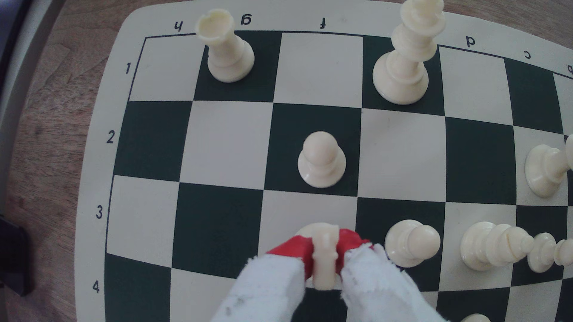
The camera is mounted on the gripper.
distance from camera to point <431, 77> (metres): 0.152
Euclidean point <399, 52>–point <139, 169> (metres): 0.120
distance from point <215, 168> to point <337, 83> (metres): 0.063
